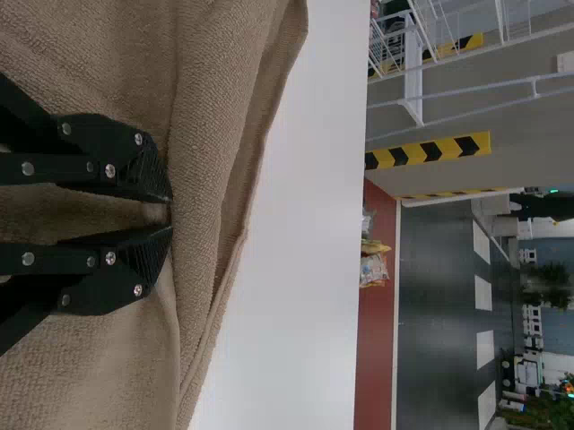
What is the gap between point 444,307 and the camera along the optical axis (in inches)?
161.31

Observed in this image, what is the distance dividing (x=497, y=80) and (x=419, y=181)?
77.6 cm

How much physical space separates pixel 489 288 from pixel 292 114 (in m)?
7.781

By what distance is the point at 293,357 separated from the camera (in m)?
0.336

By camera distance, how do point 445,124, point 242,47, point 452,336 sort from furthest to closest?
1. point 452,336
2. point 445,124
3. point 242,47

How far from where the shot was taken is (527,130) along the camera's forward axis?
5.727ft

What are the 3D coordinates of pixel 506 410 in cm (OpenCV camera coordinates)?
(421.1, 389.0, 685.1)

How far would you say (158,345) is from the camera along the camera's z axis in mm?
200

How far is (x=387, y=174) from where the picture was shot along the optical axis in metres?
2.351

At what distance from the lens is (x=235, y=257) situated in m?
0.240

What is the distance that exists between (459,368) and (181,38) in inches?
208.93

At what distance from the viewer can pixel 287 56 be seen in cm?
27.4

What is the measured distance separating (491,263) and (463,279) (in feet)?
9.949

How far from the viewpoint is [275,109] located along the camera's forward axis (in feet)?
0.871

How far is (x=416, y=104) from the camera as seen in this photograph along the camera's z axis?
1910 millimetres

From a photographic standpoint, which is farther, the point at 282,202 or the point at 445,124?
the point at 445,124

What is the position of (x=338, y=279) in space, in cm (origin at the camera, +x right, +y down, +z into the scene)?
(5.5, 7.8, 41.4)

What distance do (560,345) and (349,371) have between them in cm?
1317.5

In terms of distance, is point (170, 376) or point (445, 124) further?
point (445, 124)

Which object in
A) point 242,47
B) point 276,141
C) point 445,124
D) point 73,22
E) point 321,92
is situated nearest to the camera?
point 73,22

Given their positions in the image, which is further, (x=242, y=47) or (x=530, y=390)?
(x=530, y=390)

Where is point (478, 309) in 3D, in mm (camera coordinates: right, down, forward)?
(3134, 1624, 5871)

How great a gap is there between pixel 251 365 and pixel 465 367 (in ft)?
18.127
